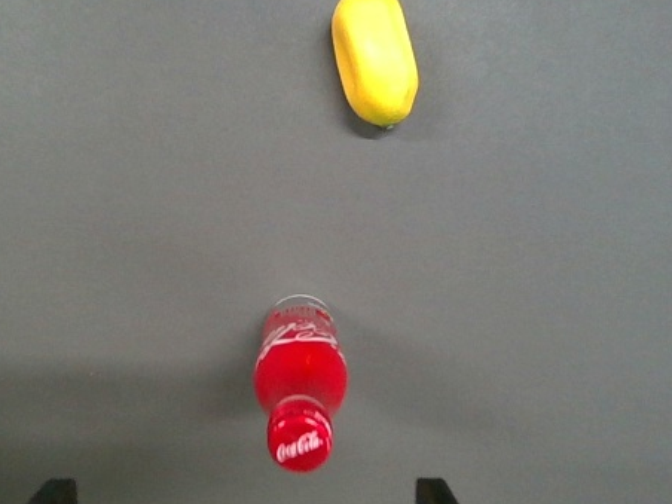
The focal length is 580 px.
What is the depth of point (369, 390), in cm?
43.2
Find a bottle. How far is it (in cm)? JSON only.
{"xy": [301, 375], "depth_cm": 28.5}
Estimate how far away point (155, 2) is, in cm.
38.1
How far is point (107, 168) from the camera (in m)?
0.404
